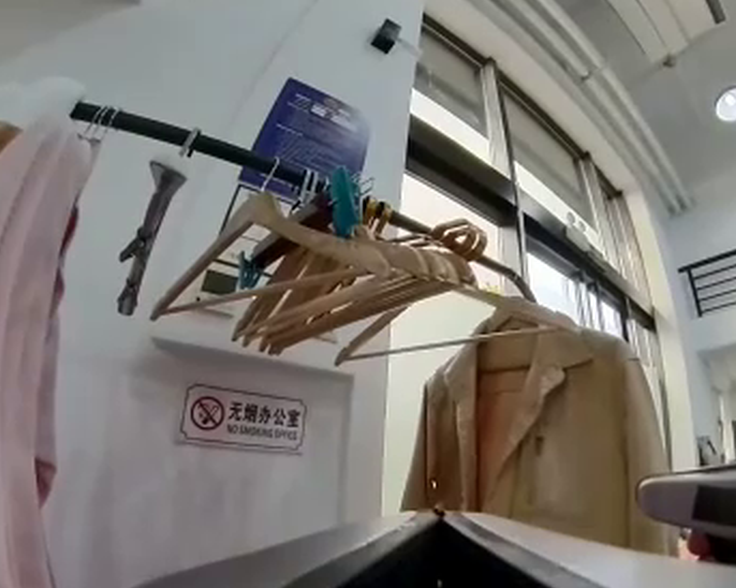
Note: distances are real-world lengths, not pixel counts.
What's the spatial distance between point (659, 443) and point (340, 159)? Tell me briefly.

roughly 99 centimeters

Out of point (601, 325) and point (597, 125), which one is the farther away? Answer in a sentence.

It would be point (597, 125).

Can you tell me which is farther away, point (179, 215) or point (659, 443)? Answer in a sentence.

Point (179, 215) is further away.

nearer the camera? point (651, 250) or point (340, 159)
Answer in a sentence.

Point (340, 159) is closer to the camera.

